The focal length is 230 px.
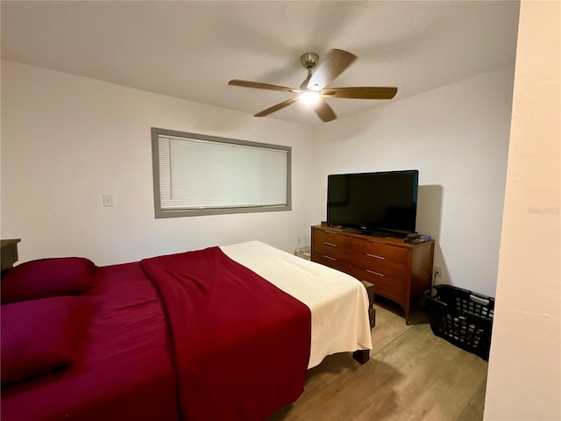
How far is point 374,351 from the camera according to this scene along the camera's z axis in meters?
1.84

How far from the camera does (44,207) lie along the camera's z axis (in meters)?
2.10

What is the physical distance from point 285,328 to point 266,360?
163 mm

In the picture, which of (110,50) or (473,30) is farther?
(110,50)

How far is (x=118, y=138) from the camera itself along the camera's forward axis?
2383 mm

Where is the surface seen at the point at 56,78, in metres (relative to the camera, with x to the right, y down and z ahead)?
(-2.02, -1.19, 2.08)

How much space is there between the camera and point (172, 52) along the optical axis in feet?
5.88

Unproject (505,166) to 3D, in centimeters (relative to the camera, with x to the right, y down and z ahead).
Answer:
(193, -38, 197)

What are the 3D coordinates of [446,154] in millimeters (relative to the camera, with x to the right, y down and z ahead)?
(1676, -562, 2324)

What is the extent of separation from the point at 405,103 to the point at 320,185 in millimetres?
1584

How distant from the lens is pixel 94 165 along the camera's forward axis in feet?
7.48

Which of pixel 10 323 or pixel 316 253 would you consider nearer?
pixel 10 323

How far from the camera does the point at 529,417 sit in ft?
2.59

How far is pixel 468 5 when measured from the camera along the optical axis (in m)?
1.31

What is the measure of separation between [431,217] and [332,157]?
1.59m

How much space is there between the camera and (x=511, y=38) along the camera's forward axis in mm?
1562

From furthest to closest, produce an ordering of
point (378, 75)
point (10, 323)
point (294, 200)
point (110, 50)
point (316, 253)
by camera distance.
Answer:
point (294, 200) > point (316, 253) > point (378, 75) > point (110, 50) > point (10, 323)

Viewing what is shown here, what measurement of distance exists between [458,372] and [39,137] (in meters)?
3.87

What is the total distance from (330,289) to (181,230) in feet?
6.69

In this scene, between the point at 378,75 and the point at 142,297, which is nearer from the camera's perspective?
the point at 142,297

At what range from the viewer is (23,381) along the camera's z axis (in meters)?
0.77

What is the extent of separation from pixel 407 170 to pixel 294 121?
1.82 m

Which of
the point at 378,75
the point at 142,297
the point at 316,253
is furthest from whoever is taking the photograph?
the point at 316,253
